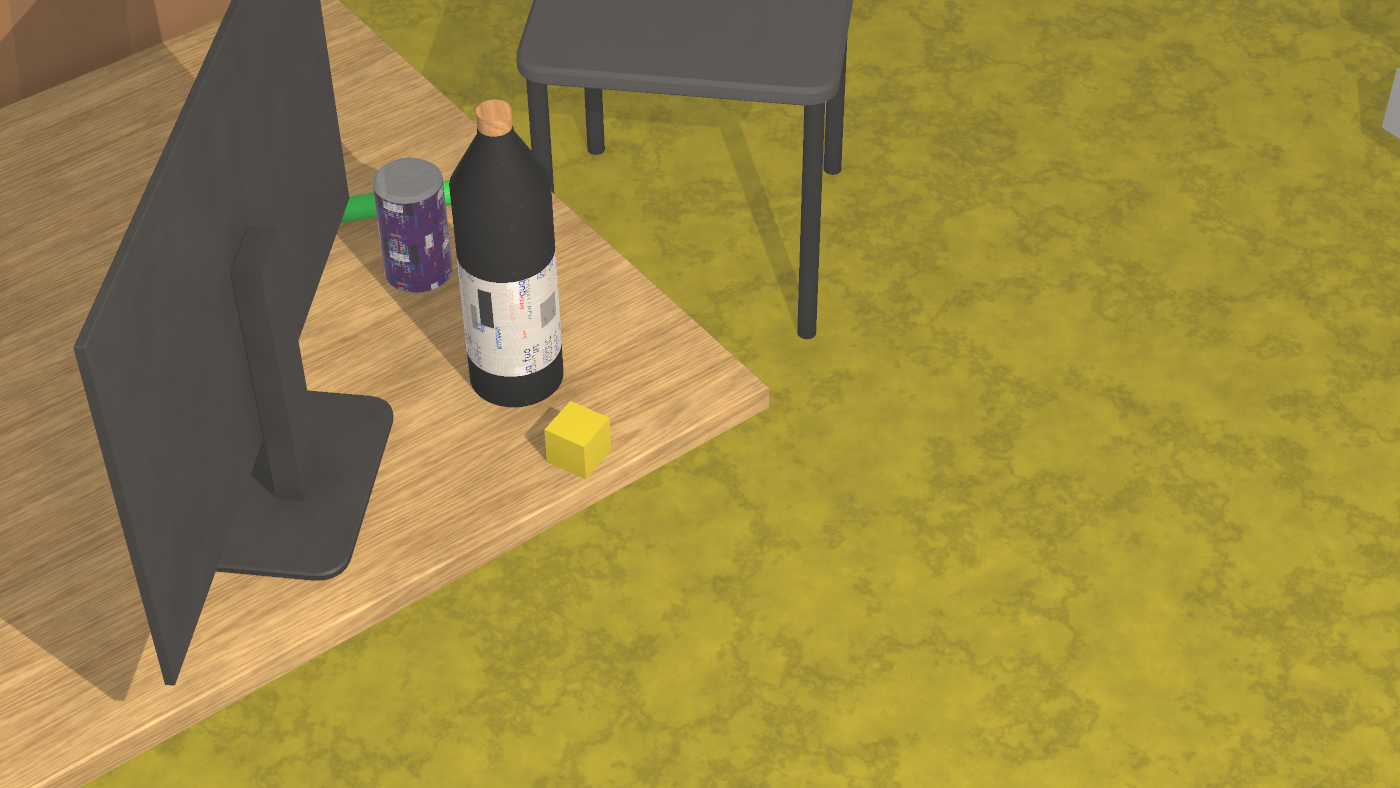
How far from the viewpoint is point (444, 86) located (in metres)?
3.86

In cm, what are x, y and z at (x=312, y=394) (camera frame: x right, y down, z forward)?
(-35.8, 0.0, 215.6)

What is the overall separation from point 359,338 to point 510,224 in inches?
11.42

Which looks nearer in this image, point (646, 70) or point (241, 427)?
point (241, 427)

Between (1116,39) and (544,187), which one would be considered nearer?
(544,187)

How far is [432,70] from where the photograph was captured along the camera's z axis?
3.89m

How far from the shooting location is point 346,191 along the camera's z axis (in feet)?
7.30

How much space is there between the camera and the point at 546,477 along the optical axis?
6.869 feet

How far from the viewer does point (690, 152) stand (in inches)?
147.07

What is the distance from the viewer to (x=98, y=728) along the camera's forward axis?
1.90m

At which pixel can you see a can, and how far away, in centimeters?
(413, 225), 220.1 centimeters

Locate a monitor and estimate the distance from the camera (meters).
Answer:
(229, 336), 1.890 meters

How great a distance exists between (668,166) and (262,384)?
1812mm

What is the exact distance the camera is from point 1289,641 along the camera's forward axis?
9.913ft

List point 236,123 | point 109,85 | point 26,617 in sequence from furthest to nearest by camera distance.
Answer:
1. point 109,85
2. point 26,617
3. point 236,123

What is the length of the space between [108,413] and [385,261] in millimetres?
656

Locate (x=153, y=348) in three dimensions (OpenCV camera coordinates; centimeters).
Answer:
(-39.9, -3.3, 170.6)

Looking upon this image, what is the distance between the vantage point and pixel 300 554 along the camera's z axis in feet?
6.62

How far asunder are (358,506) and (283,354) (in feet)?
0.57
